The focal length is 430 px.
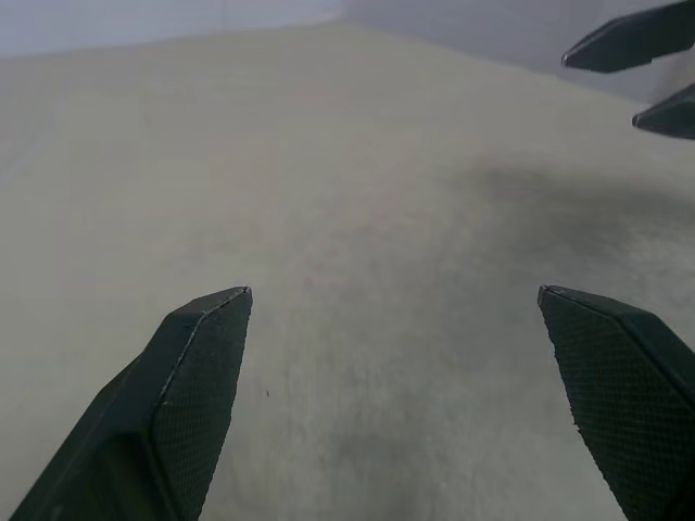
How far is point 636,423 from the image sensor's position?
0.07 meters

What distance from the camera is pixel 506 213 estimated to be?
0.890 ft

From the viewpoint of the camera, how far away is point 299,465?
0.15 meters

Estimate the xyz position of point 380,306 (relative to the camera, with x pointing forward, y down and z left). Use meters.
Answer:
(0.204, 0.021, -0.016)

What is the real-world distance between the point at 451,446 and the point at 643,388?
98 mm

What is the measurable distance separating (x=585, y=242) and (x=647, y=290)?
42 mm

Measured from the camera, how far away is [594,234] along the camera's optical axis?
0.856 feet

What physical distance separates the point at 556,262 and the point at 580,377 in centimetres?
17.1

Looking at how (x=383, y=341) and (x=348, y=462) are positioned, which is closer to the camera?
(x=348, y=462)

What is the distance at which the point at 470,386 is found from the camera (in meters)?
0.17

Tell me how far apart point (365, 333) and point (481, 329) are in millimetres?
55

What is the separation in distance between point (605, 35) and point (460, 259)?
0.450 ft

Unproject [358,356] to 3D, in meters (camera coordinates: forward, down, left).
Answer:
(0.180, 0.040, -0.005)

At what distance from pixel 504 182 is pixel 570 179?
5.4cm

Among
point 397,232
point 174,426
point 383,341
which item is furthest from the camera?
point 397,232

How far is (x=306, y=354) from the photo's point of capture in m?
0.18

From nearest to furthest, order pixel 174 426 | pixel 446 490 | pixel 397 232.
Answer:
pixel 174 426 → pixel 446 490 → pixel 397 232

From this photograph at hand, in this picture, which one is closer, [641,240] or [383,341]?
[383,341]

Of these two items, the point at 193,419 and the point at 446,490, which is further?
the point at 446,490

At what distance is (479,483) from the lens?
0.14 metres

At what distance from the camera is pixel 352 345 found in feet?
0.61

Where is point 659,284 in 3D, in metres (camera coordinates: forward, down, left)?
(0.231, 0.012, -0.171)

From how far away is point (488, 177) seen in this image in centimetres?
30.6
